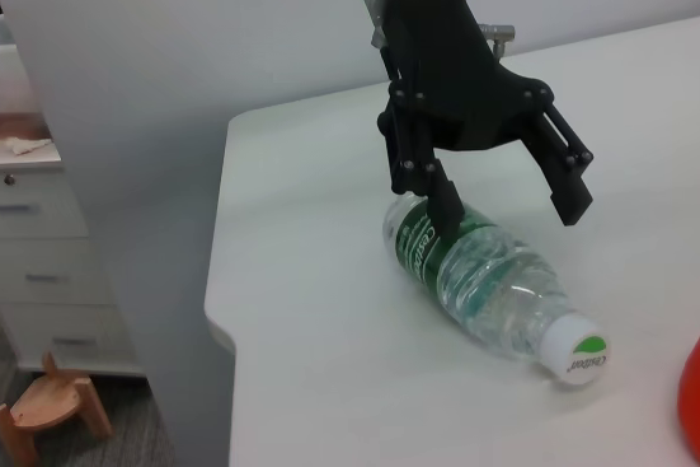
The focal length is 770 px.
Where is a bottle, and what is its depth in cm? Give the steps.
Position in the image: (499, 289)
Edges: (465, 329), (529, 247)
Size in pixels = sqrt((529 - 465)^2 + (329 - 247)^2) = 104 px
Physical size: about 5.9 cm
Depth = focal length * physical size / size in pixels = 770 * 5.9 / 104 = 43.7 cm
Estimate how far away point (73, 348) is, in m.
1.733
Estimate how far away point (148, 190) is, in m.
0.920
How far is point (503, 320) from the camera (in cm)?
41.7
